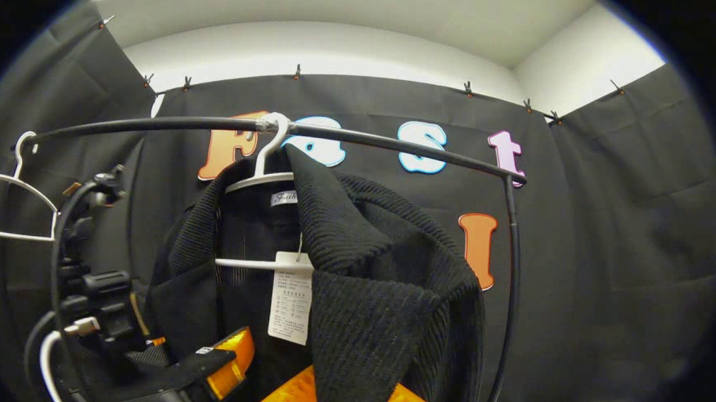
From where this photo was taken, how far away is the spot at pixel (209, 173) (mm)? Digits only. 879
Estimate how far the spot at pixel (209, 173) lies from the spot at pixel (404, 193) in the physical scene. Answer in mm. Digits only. 738
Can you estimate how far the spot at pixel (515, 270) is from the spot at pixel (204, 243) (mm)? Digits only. 448
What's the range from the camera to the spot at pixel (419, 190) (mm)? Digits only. 952
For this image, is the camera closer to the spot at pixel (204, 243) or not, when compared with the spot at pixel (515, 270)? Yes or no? yes
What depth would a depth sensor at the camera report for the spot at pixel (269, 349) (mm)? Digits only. 216
